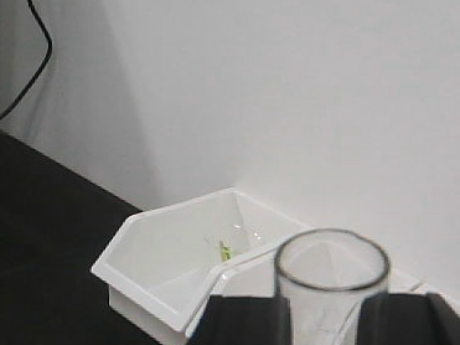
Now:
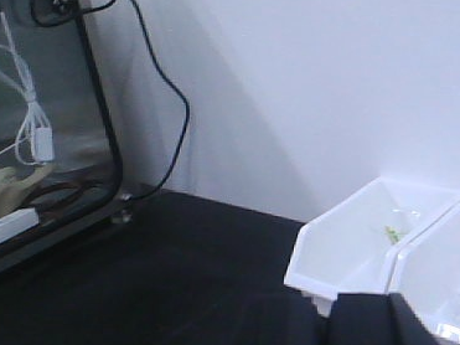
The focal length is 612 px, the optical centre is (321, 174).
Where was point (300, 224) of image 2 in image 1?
[134, 211]
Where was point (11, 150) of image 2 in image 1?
out of view
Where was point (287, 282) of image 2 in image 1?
[94, 270]
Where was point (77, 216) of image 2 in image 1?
out of view
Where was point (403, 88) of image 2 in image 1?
[283, 105]
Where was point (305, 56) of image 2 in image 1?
[194, 39]
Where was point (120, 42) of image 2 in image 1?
out of view
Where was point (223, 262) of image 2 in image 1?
[34, 229]
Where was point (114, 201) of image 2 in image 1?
out of view
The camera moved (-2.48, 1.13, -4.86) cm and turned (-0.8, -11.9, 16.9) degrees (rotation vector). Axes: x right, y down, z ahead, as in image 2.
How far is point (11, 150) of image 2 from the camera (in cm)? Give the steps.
In image 1: out of view, so can't triangulate
Depth: about 105.4 cm
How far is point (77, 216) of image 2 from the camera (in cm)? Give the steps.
In image 1: out of view, so can't triangulate
Depth: about 112.8 cm
